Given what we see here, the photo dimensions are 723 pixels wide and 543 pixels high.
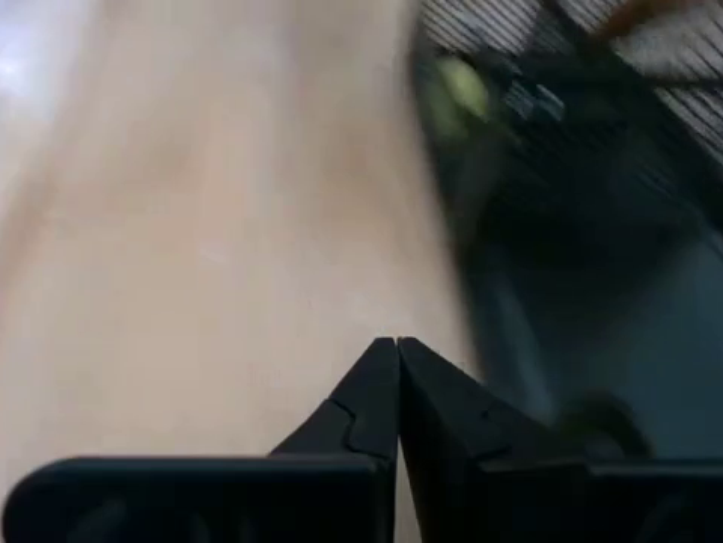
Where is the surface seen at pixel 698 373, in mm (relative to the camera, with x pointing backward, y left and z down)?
(-130, -89, 27)

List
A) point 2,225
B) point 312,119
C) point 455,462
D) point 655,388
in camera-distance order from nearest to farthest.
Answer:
point 455,462 → point 655,388 → point 2,225 → point 312,119

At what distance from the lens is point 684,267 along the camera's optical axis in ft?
0.505

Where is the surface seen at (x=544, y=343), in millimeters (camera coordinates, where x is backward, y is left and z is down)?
(-131, -49, 19)

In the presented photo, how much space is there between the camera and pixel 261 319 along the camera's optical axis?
0.429 feet

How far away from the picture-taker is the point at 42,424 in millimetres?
109

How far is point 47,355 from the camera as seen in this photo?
12.0 cm

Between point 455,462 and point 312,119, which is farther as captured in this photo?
point 312,119

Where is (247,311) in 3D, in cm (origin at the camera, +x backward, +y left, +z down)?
(-13.2, 3.1, 1.1)

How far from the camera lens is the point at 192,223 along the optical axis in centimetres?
15.1

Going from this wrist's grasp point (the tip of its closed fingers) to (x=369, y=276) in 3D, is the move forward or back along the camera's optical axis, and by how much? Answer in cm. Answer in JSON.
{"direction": "forward", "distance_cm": 3.3}

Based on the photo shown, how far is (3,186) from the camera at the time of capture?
156 mm

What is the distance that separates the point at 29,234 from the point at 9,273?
0.050ft

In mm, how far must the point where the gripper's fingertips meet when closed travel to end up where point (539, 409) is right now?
40

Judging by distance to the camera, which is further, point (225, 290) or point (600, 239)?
point (600, 239)

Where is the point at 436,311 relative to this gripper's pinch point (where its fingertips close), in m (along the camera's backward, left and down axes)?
(-0.027, -0.014, -0.008)

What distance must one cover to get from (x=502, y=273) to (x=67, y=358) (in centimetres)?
12.1

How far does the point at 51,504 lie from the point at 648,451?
4.82 inches

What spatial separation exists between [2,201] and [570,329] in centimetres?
17.8

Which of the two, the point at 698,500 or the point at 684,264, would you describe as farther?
the point at 684,264

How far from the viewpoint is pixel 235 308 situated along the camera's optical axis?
0.132 metres

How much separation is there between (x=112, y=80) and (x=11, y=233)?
0.088m

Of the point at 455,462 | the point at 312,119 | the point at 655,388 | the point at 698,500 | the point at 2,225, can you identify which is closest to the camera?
the point at 698,500

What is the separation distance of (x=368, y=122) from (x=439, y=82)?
30mm

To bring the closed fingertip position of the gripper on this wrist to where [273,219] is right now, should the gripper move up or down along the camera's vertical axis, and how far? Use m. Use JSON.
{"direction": "up", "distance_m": 0.036}

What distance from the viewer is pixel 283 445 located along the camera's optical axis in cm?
6.2

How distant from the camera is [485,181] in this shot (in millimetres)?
157
